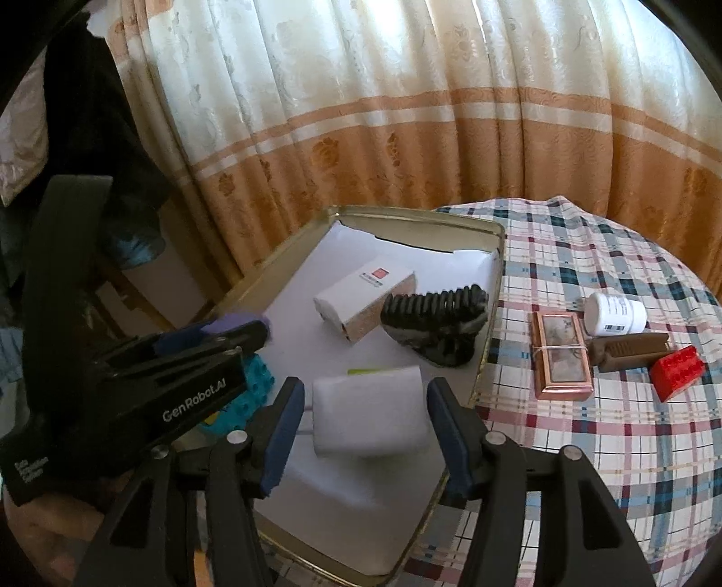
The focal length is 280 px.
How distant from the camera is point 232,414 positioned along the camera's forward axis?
14.7cm

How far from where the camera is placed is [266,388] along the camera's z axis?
0.603 ft

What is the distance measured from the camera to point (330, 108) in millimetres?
525

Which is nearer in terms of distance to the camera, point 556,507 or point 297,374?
point 556,507

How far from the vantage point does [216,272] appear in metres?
1.15

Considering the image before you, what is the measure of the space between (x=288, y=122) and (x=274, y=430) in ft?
2.22

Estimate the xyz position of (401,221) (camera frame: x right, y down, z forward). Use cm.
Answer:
(4.0, -9.6, 28.4)

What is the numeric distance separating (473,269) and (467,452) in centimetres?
21.1

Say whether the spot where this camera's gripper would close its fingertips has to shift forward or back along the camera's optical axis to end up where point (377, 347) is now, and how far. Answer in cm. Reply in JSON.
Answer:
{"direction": "forward", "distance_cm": 7.7}

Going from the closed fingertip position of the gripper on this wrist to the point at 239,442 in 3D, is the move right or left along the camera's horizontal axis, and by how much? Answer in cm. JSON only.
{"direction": "left", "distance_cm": 3.9}

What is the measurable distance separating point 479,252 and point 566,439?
19.1 centimetres

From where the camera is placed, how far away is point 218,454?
65 millimetres

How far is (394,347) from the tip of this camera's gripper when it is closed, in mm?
79

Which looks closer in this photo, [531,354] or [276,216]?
[531,354]

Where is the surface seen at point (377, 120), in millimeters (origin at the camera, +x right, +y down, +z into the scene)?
(27, -378, 456)

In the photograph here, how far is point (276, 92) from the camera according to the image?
509 mm

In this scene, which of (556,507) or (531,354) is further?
(531,354)

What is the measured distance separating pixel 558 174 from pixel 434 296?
45.9 cm

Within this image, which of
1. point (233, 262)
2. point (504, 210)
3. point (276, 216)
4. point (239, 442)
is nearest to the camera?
point (239, 442)

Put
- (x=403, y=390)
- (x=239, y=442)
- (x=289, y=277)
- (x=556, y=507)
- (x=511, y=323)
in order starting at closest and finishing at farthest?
(x=556, y=507), (x=239, y=442), (x=403, y=390), (x=511, y=323), (x=289, y=277)

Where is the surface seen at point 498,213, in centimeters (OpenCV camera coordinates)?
(17.7, -12.8, 31.7)

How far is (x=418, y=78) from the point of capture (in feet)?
1.31

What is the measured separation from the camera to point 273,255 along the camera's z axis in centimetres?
24.8

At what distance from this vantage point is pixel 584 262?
0.23 meters

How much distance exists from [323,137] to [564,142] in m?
0.53

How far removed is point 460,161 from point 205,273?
116.3cm

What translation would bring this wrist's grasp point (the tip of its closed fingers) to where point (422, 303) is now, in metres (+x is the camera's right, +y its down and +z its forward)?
(0.036, -0.042, 0.046)
